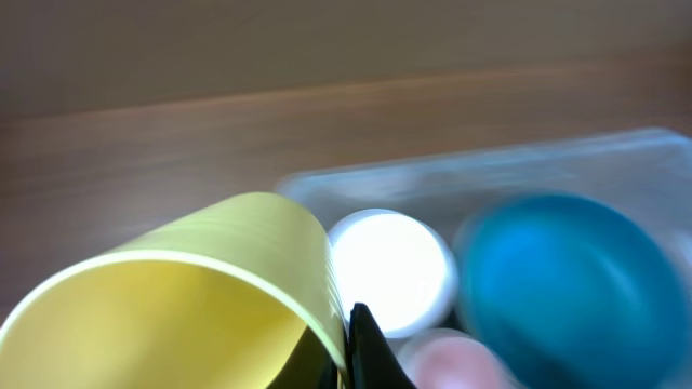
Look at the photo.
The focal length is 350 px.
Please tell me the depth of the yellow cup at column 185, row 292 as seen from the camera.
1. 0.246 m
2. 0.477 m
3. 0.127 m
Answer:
3. 0.127 m
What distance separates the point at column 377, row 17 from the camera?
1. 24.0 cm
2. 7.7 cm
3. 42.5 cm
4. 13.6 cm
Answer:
3. 42.5 cm
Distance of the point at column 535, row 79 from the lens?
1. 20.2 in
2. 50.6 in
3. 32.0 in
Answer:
1. 20.2 in
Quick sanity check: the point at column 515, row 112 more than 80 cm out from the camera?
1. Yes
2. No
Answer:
2. No
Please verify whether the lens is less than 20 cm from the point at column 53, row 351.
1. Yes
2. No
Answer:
1. Yes
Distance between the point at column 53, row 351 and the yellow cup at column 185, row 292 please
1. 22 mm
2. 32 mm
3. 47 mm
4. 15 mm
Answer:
3. 47 mm
